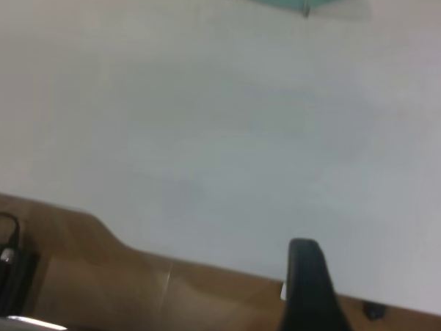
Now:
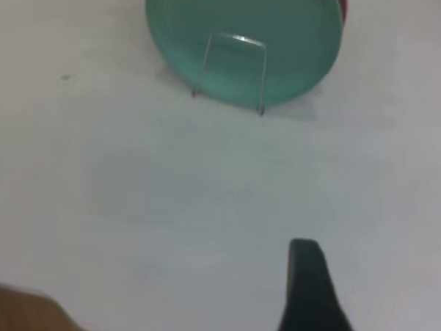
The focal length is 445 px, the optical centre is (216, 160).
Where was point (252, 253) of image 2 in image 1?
[293, 172]
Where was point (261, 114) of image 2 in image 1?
[306, 15]
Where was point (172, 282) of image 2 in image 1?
[211, 202]
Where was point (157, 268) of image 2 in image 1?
[195, 187]
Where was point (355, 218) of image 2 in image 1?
[407, 132]
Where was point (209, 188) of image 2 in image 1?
[247, 103]
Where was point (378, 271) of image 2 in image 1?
[428, 188]
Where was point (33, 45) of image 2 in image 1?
out of view
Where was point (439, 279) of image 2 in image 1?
out of view
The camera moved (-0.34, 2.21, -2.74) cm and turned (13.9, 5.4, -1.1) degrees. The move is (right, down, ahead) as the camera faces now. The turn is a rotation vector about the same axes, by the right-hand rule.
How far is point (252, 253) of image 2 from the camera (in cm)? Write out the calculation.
In image 1: (293, 172)
Lens distortion: small
Without the rotation = (293, 172) rotated by (-13.9, -5.4, 1.1) degrees = (251, 283)
Parallax in y = 283 − 253 = 30 px
Pixels from centre = 283 − 160 = 123 px
Depth = (focal length × move down − pixels from centre × move ahead) / parallax = (445 × 2.21 − 123 × (-2.74)) / 30 = (983.45 − (-337.02)) / 30 = 1320.47 / 30 = 44.0 cm
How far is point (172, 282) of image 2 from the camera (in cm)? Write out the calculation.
In image 1: (211, 202)
Lens distortion: small
Without the rotation = (211, 202) rotated by (-13.9, -5.4, 1.1) degrees = (165, 316)
Parallax in y = 316 − 282 = 34 px
Pixels from centre = 316 − 160 = 156 px
Depth = (focal length × move down − pixels from centre × move ahead) / parallax = (445 × 2.21 − 156 × (-2.74)) / 34 = (983.45 − (-427.44)) / 34 = 1410.89 / 34 = 41.5 cm
